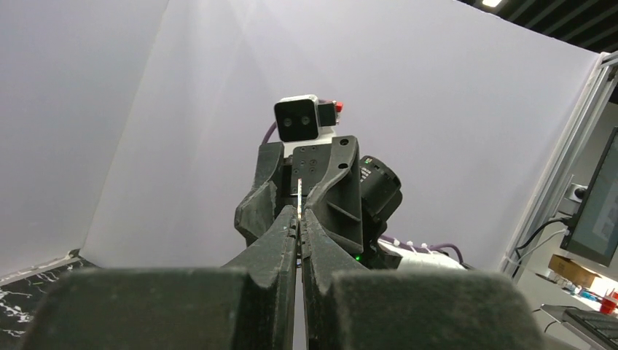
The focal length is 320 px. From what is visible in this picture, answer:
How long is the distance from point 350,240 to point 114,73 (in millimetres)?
799

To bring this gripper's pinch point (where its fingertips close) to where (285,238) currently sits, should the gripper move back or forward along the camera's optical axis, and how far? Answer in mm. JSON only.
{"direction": "back", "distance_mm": 48}

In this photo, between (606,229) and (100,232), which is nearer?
(606,229)

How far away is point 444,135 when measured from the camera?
727 mm

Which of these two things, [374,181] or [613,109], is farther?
[613,109]

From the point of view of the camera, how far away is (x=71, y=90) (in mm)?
692

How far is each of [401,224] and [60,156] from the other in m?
0.82

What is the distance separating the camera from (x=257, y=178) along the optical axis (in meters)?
0.24

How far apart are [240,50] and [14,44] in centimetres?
44.1

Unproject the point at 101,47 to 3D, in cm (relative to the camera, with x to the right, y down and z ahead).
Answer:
(-46.5, -30.1, 71.8)

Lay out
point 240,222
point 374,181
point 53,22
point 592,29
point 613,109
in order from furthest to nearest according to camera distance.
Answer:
point 592,29
point 613,109
point 53,22
point 374,181
point 240,222

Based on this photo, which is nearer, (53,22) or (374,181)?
(374,181)

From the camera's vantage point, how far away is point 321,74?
762 millimetres

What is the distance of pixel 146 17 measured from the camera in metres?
0.79

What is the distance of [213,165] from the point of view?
2.724ft

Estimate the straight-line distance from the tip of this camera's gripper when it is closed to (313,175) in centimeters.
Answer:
12.6

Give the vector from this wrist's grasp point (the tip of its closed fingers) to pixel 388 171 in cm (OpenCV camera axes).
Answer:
(9.6, -2.5, 19.8)

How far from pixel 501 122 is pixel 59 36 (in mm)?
957

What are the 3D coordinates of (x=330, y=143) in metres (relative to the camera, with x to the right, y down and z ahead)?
(0.026, -0.034, 0.305)

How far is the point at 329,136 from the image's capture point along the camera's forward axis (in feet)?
1.04

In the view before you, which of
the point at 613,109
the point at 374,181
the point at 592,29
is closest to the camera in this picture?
the point at 374,181

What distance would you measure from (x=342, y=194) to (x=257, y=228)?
0.270ft

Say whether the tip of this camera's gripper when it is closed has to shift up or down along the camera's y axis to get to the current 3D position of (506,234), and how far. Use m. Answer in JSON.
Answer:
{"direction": "down", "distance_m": 0.112}

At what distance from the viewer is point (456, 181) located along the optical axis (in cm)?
73.0

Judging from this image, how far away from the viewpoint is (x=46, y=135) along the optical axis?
67.7cm

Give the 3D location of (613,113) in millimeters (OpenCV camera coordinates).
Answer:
(668, -139, 671)

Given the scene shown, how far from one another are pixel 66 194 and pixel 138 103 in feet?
0.97
